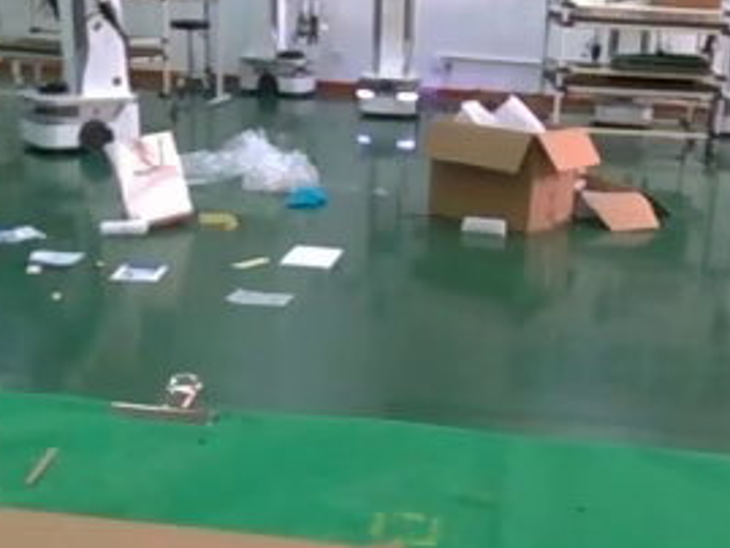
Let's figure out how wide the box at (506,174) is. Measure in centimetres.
Around 33.5 cm
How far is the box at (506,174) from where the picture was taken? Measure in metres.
Around 4.045 m
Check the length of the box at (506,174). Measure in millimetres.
Around 565 mm
